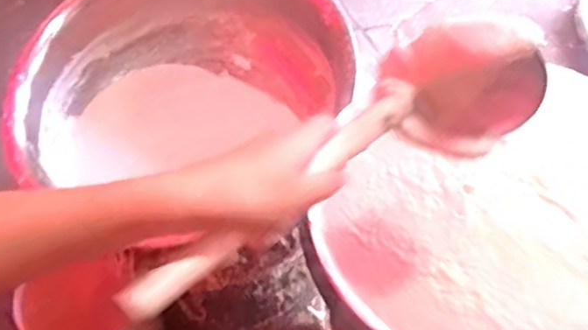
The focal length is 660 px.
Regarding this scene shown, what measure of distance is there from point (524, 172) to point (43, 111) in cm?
74.3

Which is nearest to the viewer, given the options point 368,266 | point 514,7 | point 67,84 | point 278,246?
point 368,266

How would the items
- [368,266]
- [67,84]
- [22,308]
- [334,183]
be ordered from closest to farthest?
[334,183]
[368,266]
[67,84]
[22,308]

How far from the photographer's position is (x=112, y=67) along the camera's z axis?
1156 millimetres

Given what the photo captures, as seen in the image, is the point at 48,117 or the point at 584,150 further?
the point at 48,117

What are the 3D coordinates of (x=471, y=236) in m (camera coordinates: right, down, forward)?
(0.172, 0.070, 0.644)

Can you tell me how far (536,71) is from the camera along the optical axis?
1.553 ft

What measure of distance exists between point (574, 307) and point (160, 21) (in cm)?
82.6

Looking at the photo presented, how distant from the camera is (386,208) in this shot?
663 mm

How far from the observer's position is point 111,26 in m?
1.128

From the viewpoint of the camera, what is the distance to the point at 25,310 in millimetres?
1334

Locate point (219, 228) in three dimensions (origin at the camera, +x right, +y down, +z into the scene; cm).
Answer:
(-4.5, 3.9, 39.8)

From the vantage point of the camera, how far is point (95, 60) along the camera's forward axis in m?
1.139

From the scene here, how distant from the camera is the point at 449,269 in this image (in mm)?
625

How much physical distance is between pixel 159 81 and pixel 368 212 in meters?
0.625

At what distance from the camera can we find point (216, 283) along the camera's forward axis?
0.958 m

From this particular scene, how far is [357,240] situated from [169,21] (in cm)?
65.8

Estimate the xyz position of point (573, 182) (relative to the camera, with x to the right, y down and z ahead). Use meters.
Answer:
(0.278, 0.018, 0.661)

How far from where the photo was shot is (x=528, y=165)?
676mm

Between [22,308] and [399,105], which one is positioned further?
[22,308]

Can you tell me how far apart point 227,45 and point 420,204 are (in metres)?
0.626

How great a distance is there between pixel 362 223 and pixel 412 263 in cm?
6.4

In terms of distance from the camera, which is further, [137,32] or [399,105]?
[137,32]
